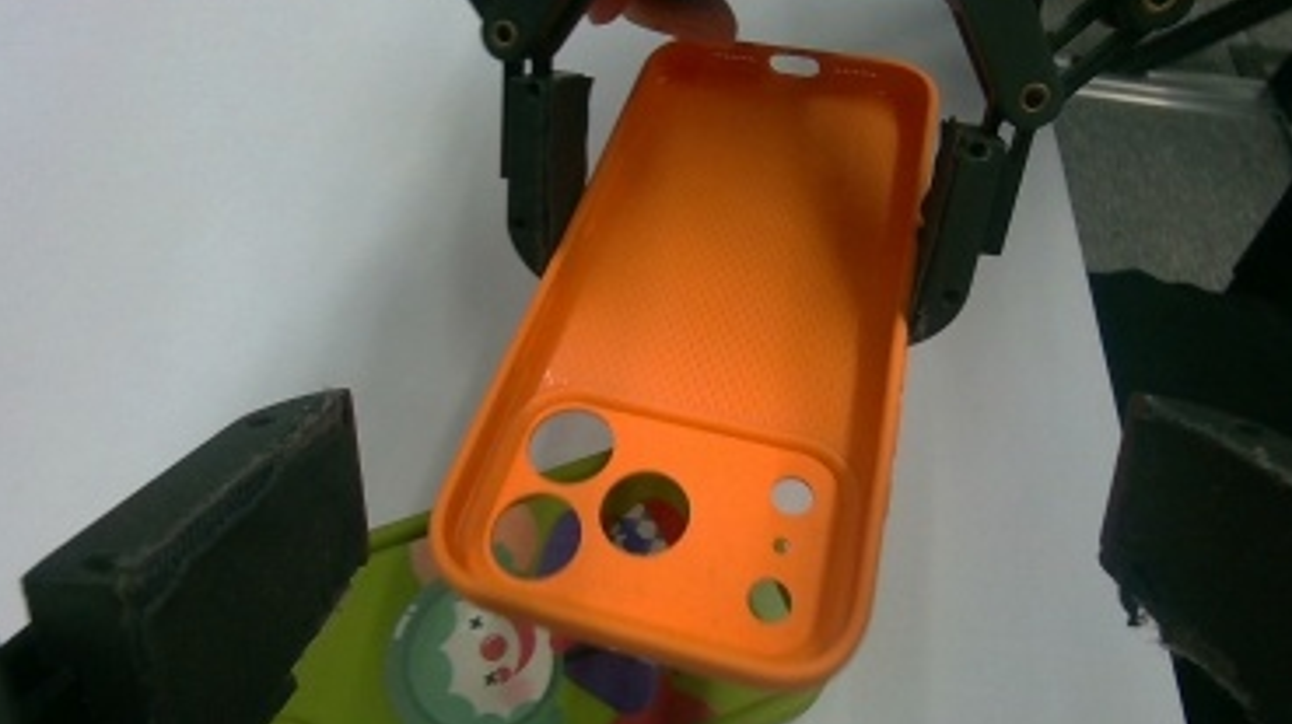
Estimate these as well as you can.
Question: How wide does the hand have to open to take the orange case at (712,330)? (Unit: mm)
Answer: 77

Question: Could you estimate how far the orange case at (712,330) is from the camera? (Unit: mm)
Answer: 164

